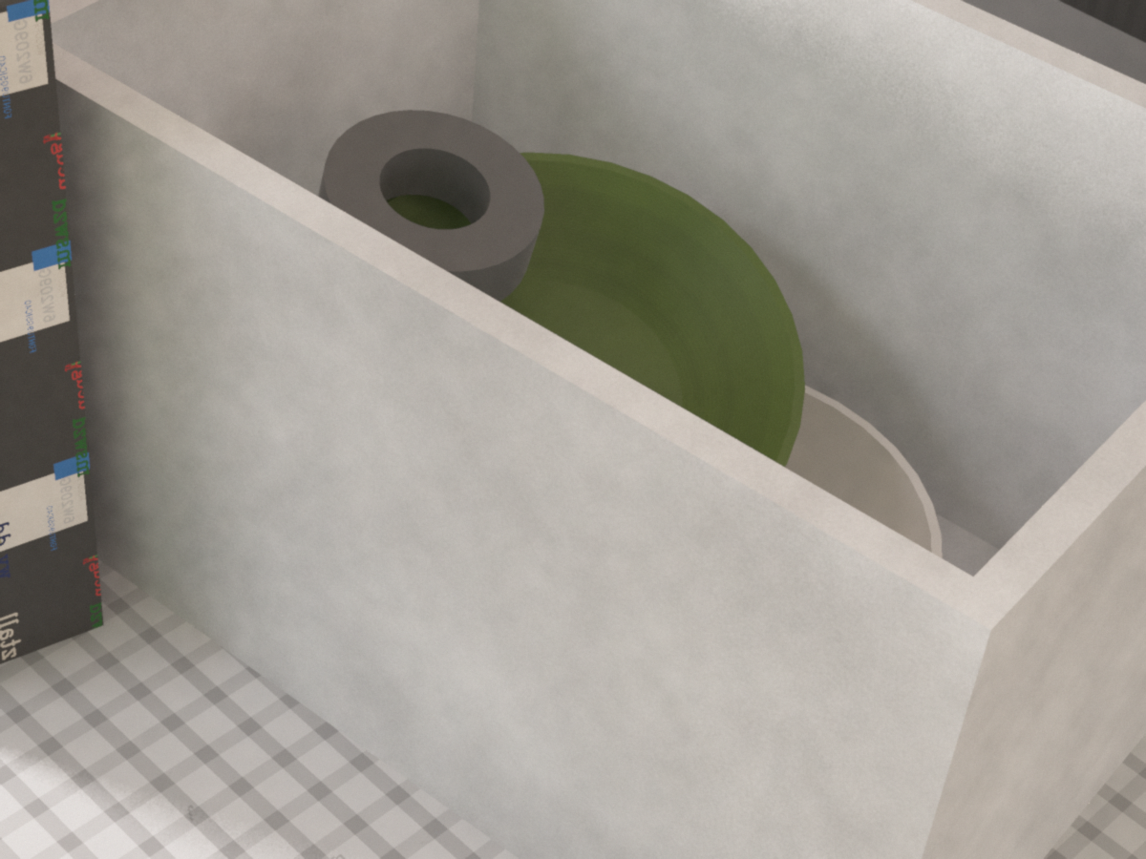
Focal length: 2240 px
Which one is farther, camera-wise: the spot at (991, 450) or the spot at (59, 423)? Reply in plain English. The spot at (991, 450), I'd say.
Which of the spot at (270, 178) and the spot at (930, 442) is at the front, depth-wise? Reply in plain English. The spot at (270, 178), by the look of it.
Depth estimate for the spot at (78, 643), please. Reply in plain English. Depth: 0.644 meters.
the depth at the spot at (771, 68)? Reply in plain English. 0.660 meters from the camera.
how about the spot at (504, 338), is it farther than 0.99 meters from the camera No.
